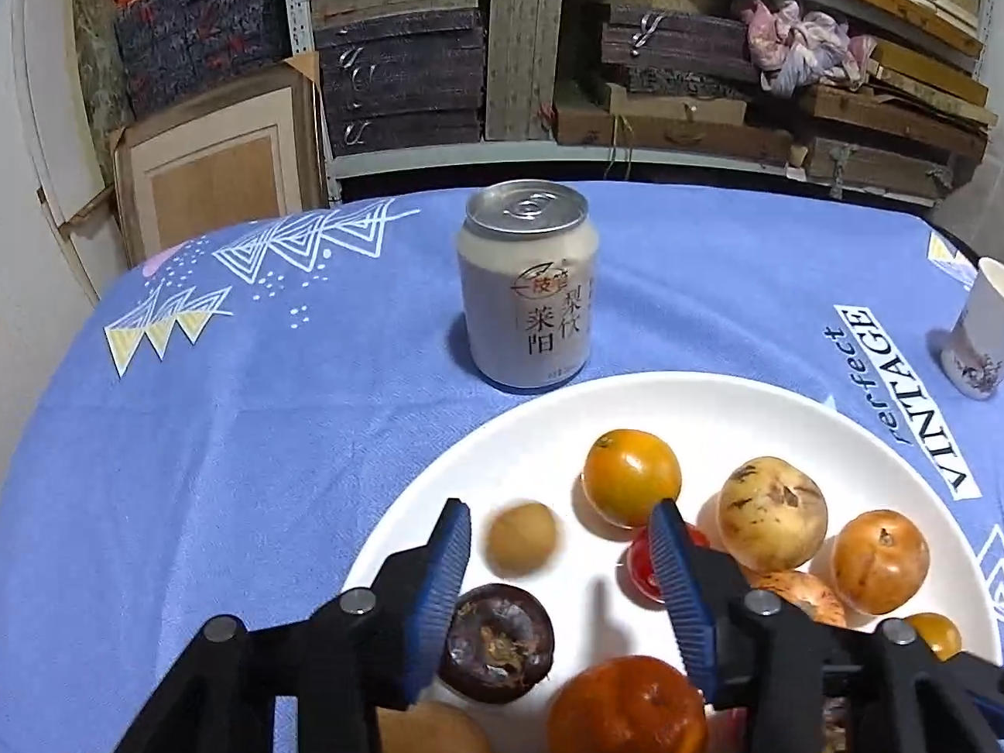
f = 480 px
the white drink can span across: 6cm
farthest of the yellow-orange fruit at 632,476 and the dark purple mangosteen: The yellow-orange fruit
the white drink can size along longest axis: 10cm
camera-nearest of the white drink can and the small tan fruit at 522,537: The small tan fruit
